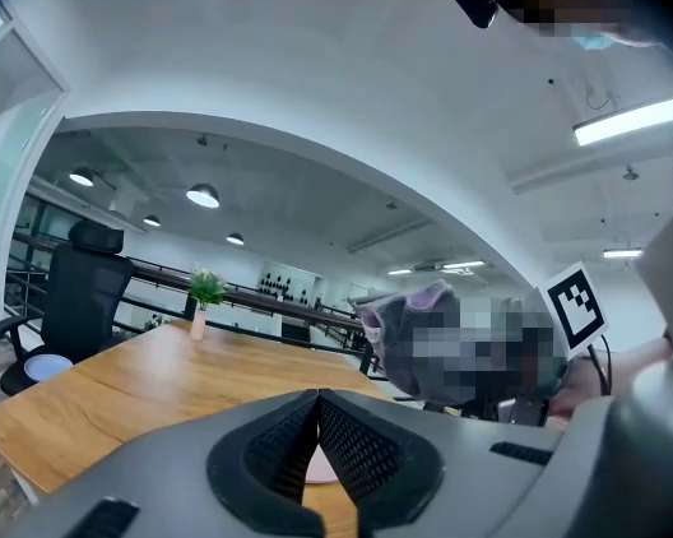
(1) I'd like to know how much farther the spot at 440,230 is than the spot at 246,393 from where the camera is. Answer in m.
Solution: Approximately 3.554 meters.
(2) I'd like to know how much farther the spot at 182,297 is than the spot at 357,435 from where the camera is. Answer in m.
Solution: Approximately 4.408 meters.
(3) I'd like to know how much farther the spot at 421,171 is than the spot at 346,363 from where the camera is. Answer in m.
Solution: Approximately 0.650 meters.
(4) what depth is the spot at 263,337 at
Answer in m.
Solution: Approximately 1.079 meters.
